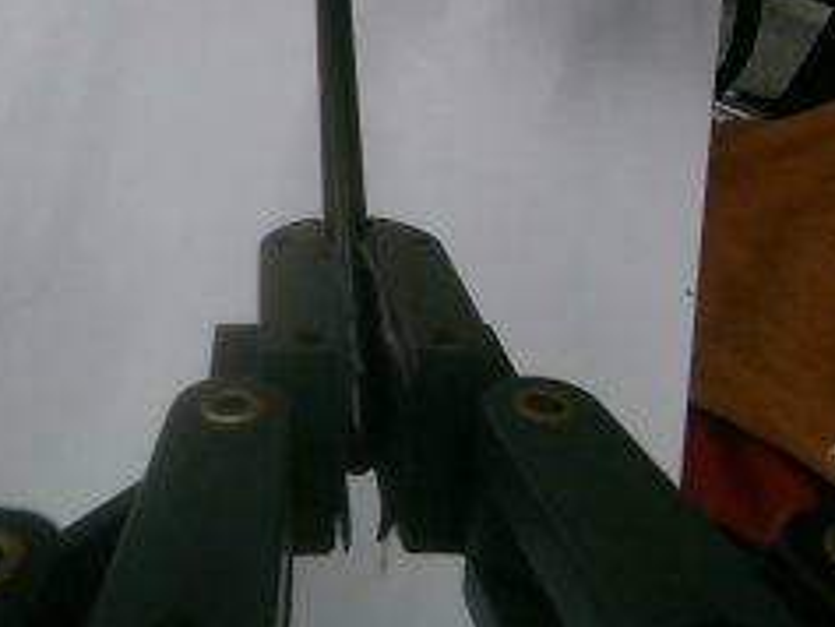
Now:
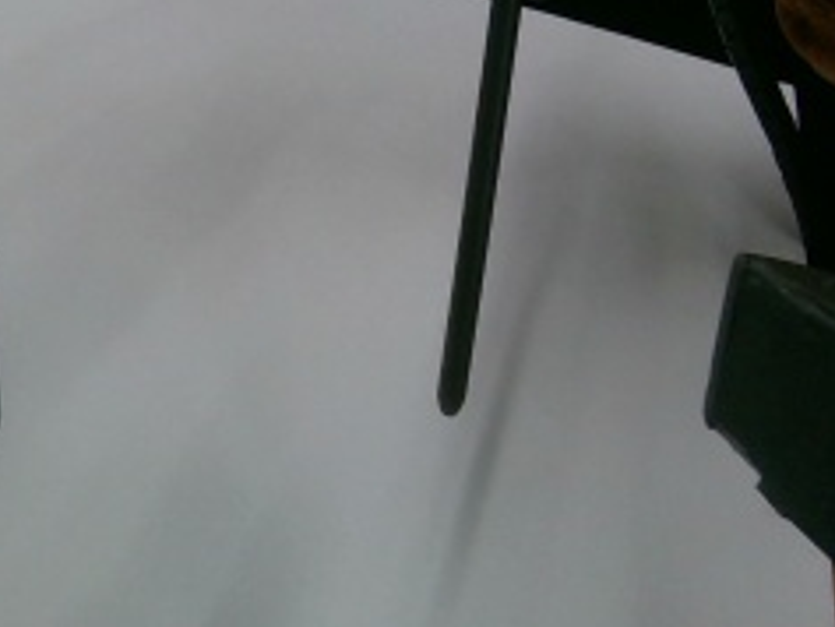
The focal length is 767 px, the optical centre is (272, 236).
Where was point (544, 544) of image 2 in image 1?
[471, 165]
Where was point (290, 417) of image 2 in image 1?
[239, 63]
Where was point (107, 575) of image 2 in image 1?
[82, 201]
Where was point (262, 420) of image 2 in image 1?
[212, 66]
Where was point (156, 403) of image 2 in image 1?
[107, 51]
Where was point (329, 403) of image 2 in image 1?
[275, 50]
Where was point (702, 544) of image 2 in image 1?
[604, 163]
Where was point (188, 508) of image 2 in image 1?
[150, 144]
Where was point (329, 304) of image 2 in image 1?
out of view
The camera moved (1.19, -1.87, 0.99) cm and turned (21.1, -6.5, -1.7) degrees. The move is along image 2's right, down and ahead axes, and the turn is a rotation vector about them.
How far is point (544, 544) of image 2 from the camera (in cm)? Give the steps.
Match in image 1: (471, 165)
Lens distortion: small
Corrected for the turn = (471, 165) rotated by (-21.1, 6.5, 1.7) degrees = (575, 464)
Disparity in y = 464 - 544 = -80 px
Pixels from centre = 464 - 236 = 228 px
Depth = (focal length * move down - pixels from centre * move ahead) / disparity = (767 * (-1.87) - 228 * 0.99) / (-80) = (-1434.29 - 225.72) / (-80) = -1660.01 / (-80) = 20.8 cm
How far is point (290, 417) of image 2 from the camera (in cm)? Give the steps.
Match in image 1: (239, 63)
Lens distortion: small
Corrected for the turn = (239, 63) rotated by (-21.1, 6.5, 1.7) degrees = (328, 350)
Disparity in y = 350 - 417 = -67 px
Pixels from centre = 350 - 236 = 114 px
Depth = (focal length * move down - pixels from centre * move ahead) / disparity = (767 * (-1.87) - 114 * 0.99) / (-67) = (-1434.29 - 112.86) / (-67) = -1547.15 / (-67) = 23.1 cm
